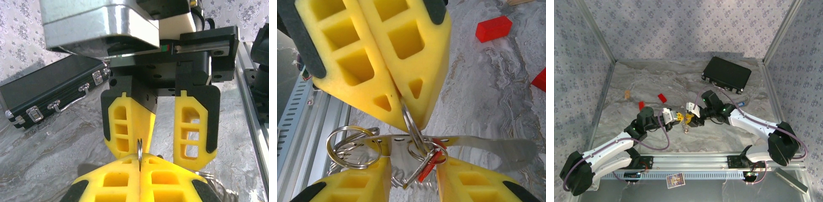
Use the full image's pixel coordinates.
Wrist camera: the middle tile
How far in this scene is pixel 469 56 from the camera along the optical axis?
0.332 metres

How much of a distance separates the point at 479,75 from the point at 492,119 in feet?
0.292

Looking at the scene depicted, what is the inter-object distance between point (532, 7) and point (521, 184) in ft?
1.309

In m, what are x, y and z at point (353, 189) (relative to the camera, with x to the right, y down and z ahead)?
(-0.021, 0.033, 0.060)

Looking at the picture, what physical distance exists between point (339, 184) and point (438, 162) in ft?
0.147

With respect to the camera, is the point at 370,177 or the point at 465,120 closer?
the point at 370,177

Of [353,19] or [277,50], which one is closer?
[353,19]

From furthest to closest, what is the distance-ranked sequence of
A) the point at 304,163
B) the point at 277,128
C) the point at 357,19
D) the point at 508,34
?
1. the point at 508,34
2. the point at 277,128
3. the point at 304,163
4. the point at 357,19

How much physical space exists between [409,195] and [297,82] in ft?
1.060

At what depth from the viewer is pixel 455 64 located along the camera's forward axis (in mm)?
325

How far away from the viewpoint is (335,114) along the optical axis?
0.300m

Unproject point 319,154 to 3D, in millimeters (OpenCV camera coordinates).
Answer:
(-148, 86, 263)

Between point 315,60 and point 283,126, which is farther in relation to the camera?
point 283,126

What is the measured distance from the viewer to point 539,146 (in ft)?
0.754

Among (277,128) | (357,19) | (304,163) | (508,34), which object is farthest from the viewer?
(508,34)

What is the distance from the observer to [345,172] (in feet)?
0.239

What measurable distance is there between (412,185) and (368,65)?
208 millimetres

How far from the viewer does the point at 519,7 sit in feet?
1.285

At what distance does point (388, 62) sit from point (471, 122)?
234 millimetres

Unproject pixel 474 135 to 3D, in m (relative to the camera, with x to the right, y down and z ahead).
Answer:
(0.096, 0.052, 0.250)

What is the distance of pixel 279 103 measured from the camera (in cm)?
32.9

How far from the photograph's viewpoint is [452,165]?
0.076 m

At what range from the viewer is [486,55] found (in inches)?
12.87
